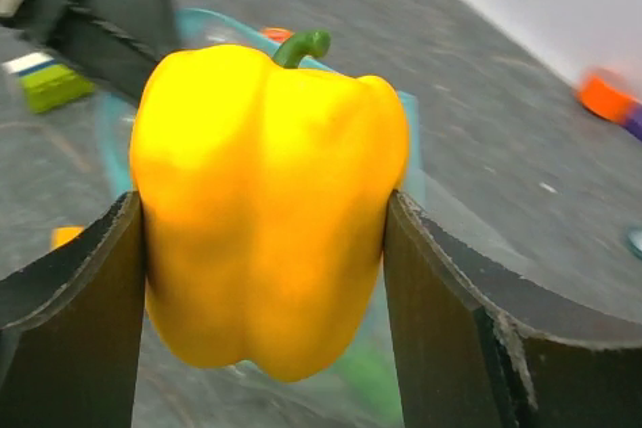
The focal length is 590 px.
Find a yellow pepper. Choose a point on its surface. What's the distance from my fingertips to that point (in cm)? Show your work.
Where the fingertips would meet: pixel (269, 203), depth: about 15.0 cm
Yellow pepper: pixel (268, 141), depth: about 12.8 cm
Forward = object depth - fingertip depth = 12.8 - 15.0 = -2.2 cm
Right of the fingertips: about 0.0 cm
Down from the fingertips: about -1.6 cm
Distance = sqrt(forward^2 + right^2 + down^2) = sqrt((-2.2)^2 + 0.0^2 + (-1.6)^2) = 2.7 cm
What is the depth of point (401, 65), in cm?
66.6
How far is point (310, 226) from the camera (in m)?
0.132
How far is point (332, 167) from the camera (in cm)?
12.9
